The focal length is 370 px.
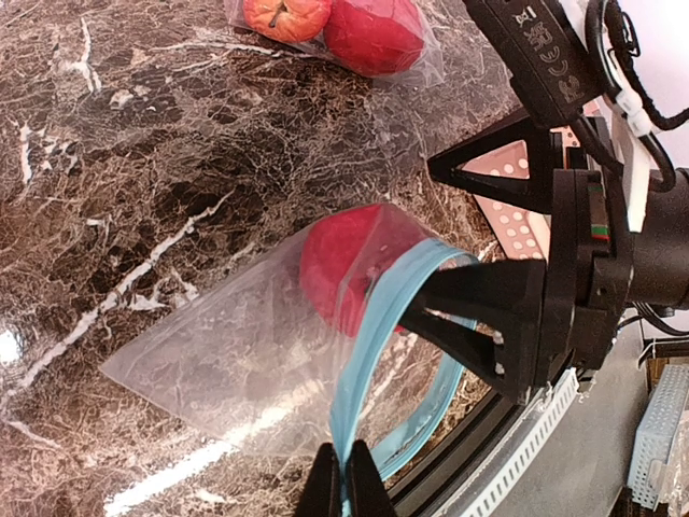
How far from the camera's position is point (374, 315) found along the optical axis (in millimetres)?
94

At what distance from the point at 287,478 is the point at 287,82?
278 millimetres

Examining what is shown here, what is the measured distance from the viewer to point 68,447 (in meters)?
0.150

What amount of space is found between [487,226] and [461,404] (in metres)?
0.168

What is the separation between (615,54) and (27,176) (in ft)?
0.883

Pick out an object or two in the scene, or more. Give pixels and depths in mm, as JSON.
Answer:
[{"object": "red fruit", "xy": [342, 259], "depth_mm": 171}, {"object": "blue zipper", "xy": [371, 345], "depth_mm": 88}, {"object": "dark marble table", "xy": [129, 162], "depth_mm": 193}, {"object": "zip-top bag", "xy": [215, 355], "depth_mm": 202}]

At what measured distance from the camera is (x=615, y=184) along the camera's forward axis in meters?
0.105

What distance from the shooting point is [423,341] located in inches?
10.91

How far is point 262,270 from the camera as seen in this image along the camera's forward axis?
225 millimetres

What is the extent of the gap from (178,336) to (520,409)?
1.077ft

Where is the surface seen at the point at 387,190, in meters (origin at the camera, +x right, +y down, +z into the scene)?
(0.040, -0.054, 0.282)

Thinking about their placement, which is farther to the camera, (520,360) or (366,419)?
(366,419)

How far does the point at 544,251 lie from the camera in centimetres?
30.1

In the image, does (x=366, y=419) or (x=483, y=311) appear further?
(x=366, y=419)

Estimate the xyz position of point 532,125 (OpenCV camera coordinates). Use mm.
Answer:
(99, -67, 159)

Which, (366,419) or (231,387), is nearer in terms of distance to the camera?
(231,387)

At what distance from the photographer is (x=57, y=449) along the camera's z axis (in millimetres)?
147

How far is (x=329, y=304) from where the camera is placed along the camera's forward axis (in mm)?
175
